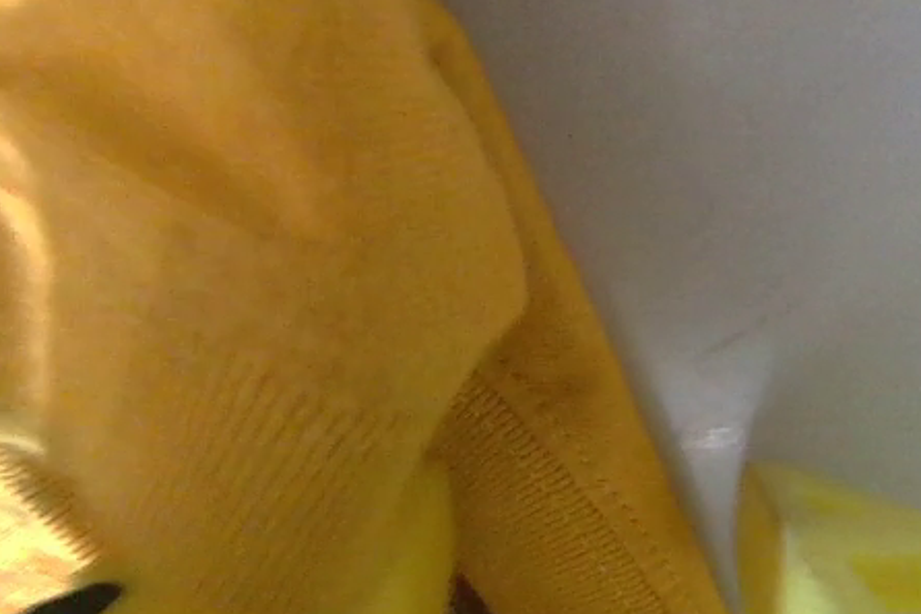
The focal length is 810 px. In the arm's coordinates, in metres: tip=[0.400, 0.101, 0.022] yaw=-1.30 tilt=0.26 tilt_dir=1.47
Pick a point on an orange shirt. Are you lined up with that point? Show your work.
Orange shirt: at (197, 193)
Going straight down, the gripper lands at: (596, 501)
Error right in the picture: about -0.027 m
Error up in the picture: about 0.044 m
Picture right, in the arm's axes = (cos(yaw), sin(yaw)) = (cos(-1.30), sin(-1.30)) = (0.267, -0.964)
Picture up, in the arm's axes = (-sin(yaw), cos(yaw)) = (0.964, 0.267)
Move = error right * picture right + error up * picture up = -0.027 * (0.267, -0.964) + 0.044 * (0.964, 0.267) = (0.035, 0.038) m
Goal = tip + move = (0.400, 0.101) + (0.035, 0.038) = (0.435, 0.139) m
Distance to move = sqrt(0.035^2 + 0.038^2) = 0.052 m
Lined up (within 0.02 m)? 0.052 >= 0.02, so no
